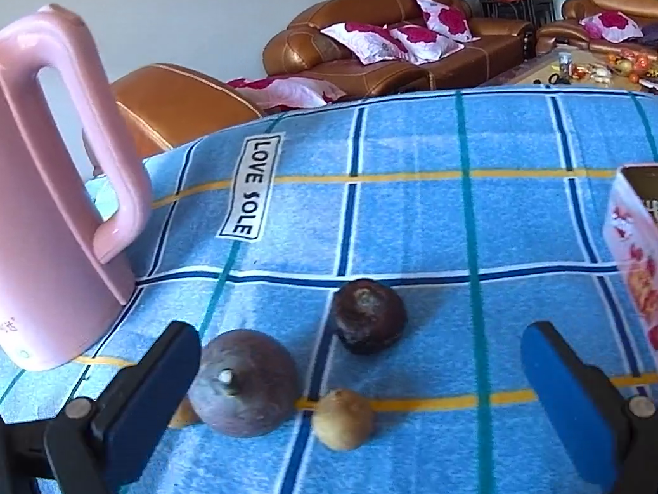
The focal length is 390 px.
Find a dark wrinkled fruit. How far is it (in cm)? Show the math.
Location: (369, 317)
Opposite edges: (341, 286), (392, 344)
Apparent size = sqrt((392 - 341)**2 + (344 - 286)**2) = 77 px
Real size ~ 3.8 cm
Distance = focal length * real size / apparent size = 390 * 3.8 / 77 = 19.2 cm
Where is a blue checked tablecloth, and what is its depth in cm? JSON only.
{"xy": [434, 212], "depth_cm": 25.0}
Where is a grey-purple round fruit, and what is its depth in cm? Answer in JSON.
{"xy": [244, 390], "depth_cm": 13.2}
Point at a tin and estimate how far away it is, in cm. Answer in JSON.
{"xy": [656, 288], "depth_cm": 14.5}
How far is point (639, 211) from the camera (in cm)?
16.6
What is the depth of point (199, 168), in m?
0.31
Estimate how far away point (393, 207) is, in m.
0.26
